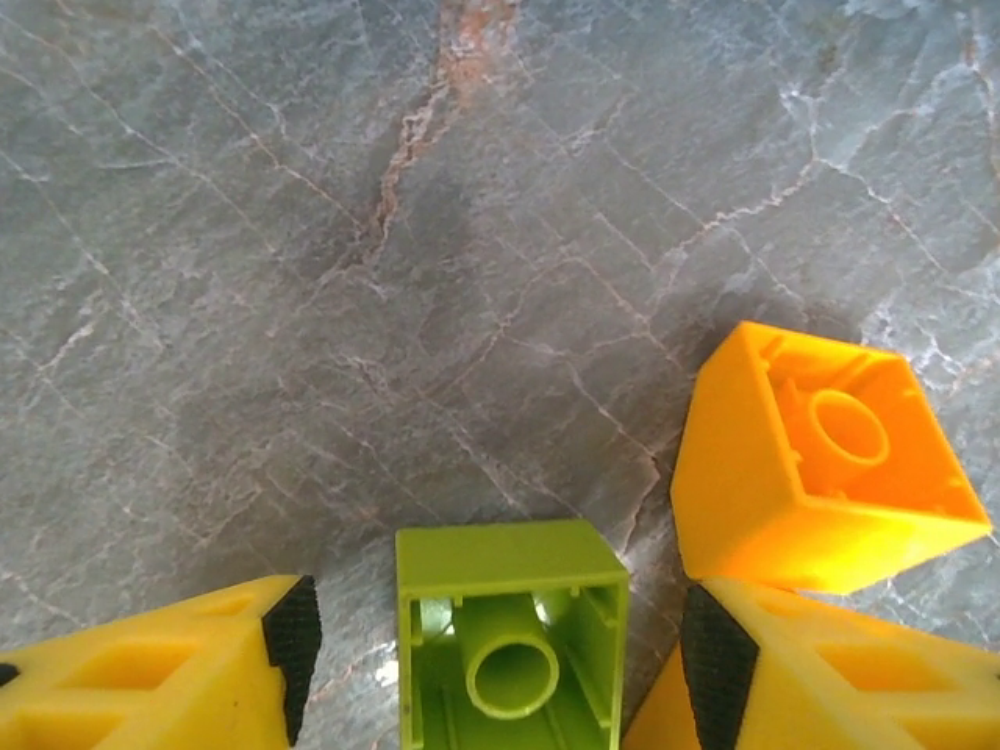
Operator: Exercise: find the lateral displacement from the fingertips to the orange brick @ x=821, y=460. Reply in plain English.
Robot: The arm's lateral step to align the jaws with the orange brick @ x=821, y=460 is 4.5 cm to the right.
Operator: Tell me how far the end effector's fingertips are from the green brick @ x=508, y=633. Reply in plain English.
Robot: The gap between the jaw tips and the green brick @ x=508, y=633 is about 0.9 cm.
